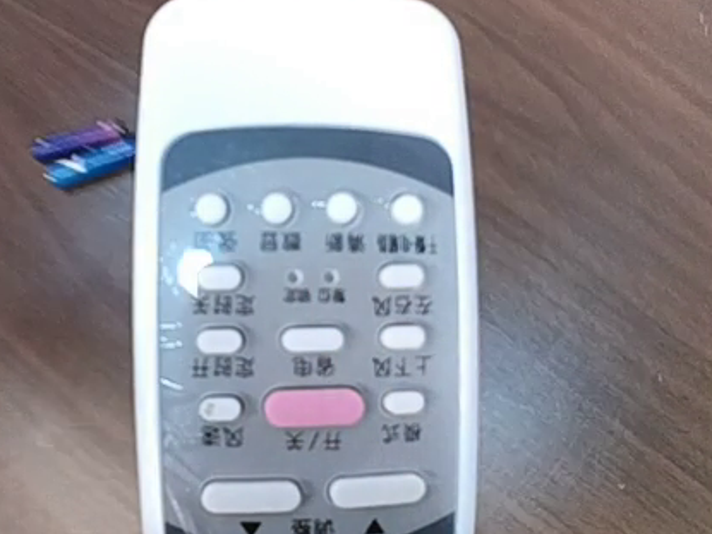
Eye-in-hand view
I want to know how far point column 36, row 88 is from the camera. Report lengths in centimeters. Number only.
24.0

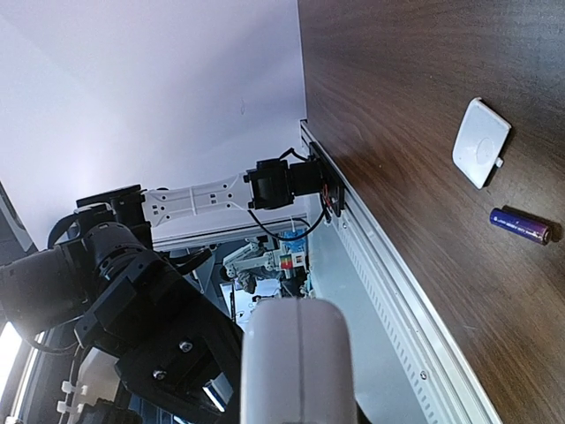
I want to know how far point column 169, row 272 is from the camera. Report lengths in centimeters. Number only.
13.7

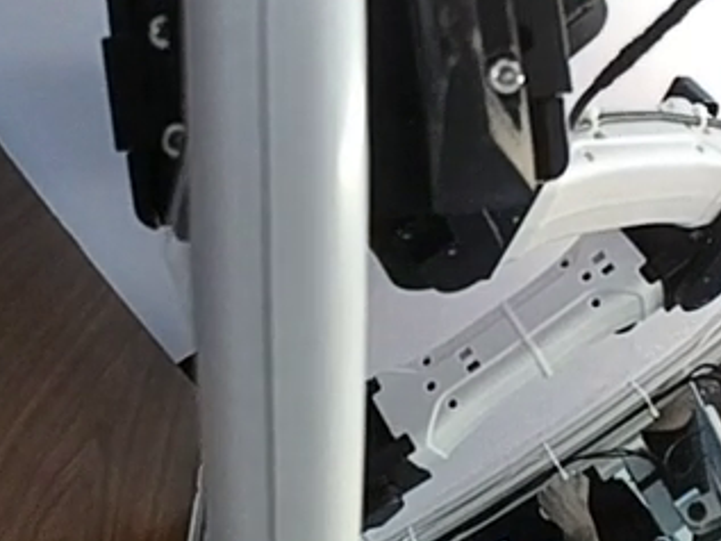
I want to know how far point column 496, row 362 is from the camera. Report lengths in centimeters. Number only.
48.0

